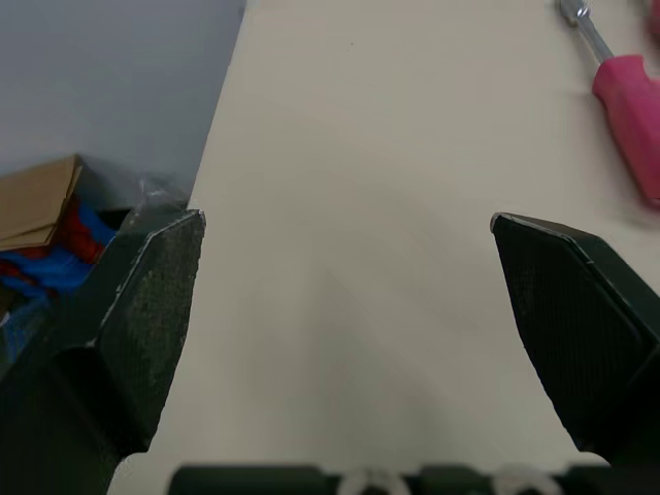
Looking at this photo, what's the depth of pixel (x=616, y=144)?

Around 20.3 cm.

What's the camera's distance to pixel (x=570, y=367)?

Around 6.9 cm.

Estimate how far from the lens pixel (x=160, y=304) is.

Around 7.0 cm.

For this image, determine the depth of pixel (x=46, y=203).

Around 83.3 cm.

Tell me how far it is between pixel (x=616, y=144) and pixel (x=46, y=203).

Around 97.5 cm.

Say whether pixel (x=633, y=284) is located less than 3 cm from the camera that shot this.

No.

